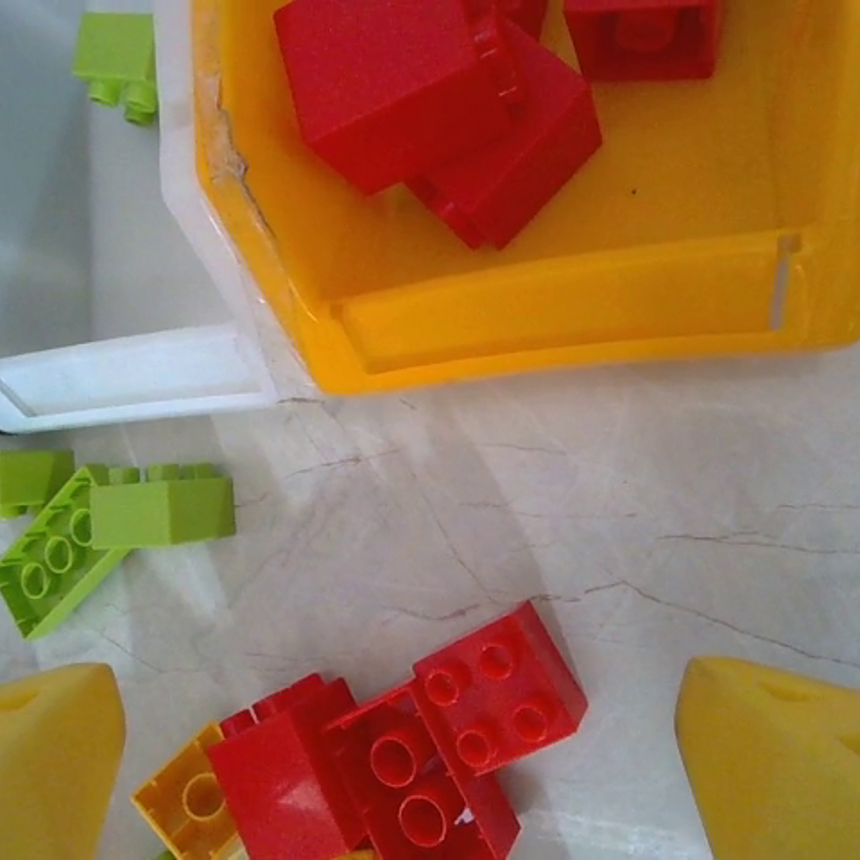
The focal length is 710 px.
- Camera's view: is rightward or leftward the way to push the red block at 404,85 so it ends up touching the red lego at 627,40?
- Rightward
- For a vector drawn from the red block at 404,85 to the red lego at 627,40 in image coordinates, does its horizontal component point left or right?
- Right
